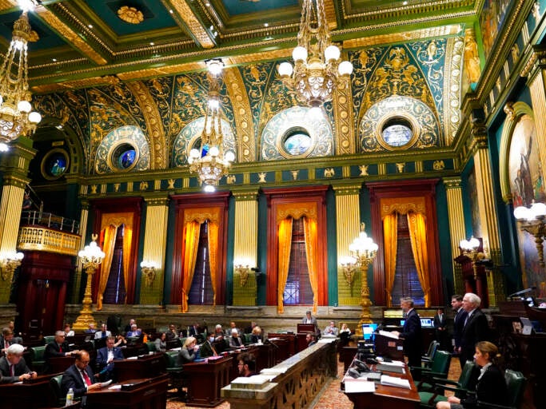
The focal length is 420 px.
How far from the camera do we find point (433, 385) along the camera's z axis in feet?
16.0

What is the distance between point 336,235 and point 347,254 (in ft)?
2.52

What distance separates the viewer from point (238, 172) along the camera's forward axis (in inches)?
605

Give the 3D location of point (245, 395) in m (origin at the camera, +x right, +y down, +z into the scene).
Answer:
(-0.21, 1.43, 3.14)

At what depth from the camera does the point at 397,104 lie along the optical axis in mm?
14315

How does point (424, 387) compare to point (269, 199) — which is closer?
point (424, 387)

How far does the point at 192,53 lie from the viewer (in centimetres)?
1143

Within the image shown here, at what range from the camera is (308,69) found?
20.0 feet

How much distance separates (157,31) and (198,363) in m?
8.85

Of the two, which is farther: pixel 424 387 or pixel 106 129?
pixel 106 129

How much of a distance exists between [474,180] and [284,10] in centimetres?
689

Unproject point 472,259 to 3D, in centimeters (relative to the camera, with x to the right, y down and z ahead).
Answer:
(477, 131, 992)

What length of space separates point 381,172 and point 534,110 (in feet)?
24.5

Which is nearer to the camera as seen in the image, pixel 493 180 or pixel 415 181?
pixel 493 180

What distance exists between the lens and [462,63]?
1237 cm

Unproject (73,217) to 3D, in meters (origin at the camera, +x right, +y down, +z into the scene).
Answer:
(-8.01, 0.53, 16.96)

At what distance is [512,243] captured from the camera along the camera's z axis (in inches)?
337

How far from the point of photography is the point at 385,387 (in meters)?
3.60

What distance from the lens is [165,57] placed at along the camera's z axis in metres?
11.7

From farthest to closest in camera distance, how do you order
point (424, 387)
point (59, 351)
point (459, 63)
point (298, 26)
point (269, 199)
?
point (269, 199) > point (459, 63) > point (298, 26) > point (59, 351) > point (424, 387)

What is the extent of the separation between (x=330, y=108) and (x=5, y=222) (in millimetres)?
11468

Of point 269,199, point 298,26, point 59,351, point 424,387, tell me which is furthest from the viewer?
point 269,199

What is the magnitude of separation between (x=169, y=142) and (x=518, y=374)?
48.4ft
